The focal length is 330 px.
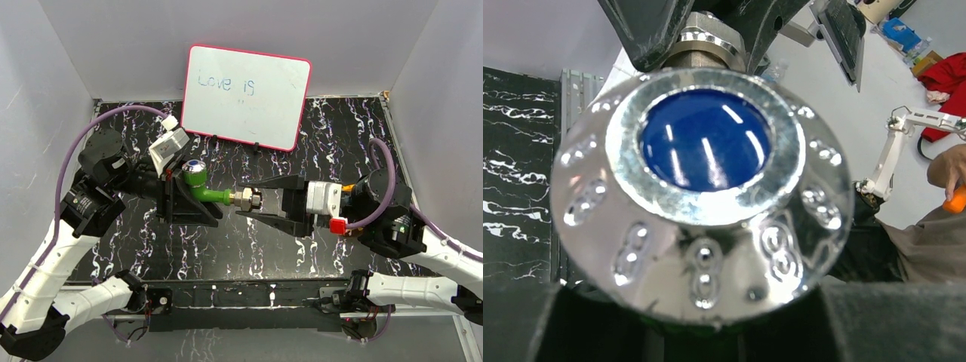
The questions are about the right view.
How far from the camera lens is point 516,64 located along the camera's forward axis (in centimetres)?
68.0

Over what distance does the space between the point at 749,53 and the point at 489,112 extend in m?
0.632

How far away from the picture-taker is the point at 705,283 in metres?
0.060

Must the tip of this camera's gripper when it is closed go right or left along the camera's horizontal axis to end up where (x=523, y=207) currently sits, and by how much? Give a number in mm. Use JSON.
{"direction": "left", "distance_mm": 322}

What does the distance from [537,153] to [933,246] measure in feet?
3.387

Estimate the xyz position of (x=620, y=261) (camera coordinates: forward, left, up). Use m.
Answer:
(0.061, 0.020, -0.015)

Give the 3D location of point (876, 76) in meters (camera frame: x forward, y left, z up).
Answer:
(2.392, -1.073, 0.743)

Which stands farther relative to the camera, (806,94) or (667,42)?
(806,94)

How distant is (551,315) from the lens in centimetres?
4.4

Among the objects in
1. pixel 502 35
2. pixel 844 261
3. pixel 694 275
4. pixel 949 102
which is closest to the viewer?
pixel 694 275

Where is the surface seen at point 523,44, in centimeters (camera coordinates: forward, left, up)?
(66.6, 43.1, 29.4)

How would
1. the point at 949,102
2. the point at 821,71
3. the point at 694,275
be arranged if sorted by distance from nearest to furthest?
the point at 694,275
the point at 949,102
the point at 821,71

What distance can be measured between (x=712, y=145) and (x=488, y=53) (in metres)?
0.804

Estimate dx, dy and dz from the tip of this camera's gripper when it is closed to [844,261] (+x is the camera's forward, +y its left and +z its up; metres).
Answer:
(0.828, -0.362, -0.217)

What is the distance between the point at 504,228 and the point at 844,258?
0.868 metres

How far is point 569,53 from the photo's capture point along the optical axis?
714 millimetres

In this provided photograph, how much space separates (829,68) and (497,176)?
2658mm

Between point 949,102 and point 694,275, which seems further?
point 949,102

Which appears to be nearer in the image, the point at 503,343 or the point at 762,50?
the point at 503,343

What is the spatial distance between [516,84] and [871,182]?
0.940 meters

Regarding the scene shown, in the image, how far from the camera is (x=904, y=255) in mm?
1005

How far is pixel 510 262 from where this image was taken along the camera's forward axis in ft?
1.515

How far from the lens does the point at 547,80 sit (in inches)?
27.82

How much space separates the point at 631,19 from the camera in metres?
0.115

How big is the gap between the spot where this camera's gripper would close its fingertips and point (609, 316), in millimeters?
85

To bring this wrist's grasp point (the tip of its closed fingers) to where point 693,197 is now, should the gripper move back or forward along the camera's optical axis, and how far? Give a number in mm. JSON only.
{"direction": "back", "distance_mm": 82}

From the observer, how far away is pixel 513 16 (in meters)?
0.617
